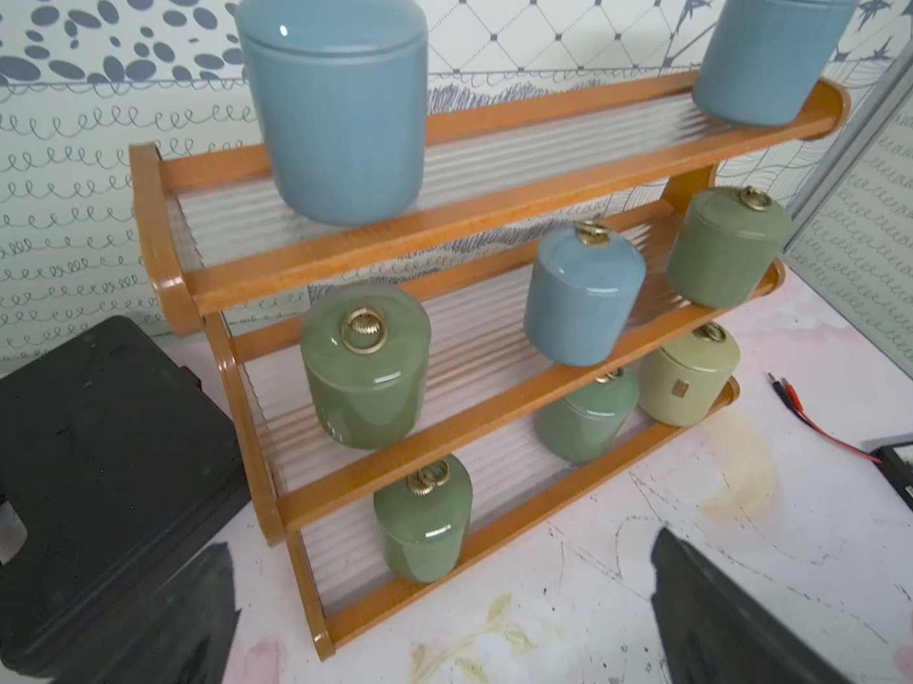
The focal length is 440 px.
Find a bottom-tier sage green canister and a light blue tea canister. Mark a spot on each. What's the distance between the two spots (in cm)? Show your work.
Bottom-tier sage green canister: at (423, 508), depth ≈ 31.2 cm
Light blue tea canister: at (333, 30), depth ≈ 15.2 cm
Offset in the image plane ≈ 22.2 cm
Depth offset = 31.2 - 15.2 = 16.0 cm
Straight-line distance = √(offset in the image plane² + depth offset²) = √(22.2² + 16.0²) = 27.4 cm
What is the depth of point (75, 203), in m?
0.399
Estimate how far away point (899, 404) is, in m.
0.543
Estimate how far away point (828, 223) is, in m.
0.715
